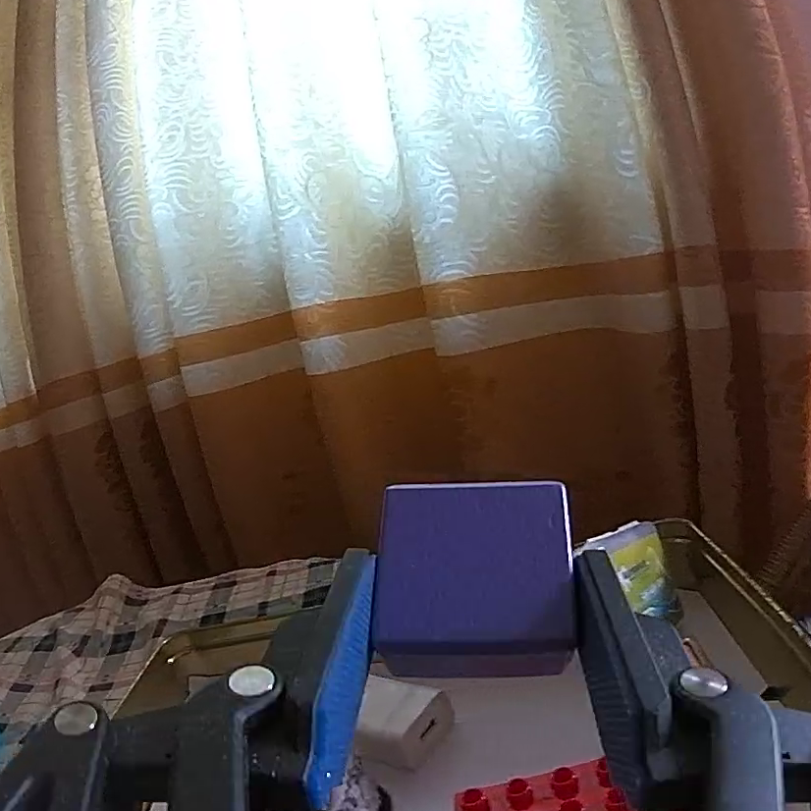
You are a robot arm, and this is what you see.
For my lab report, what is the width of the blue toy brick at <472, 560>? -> 0.037 meters
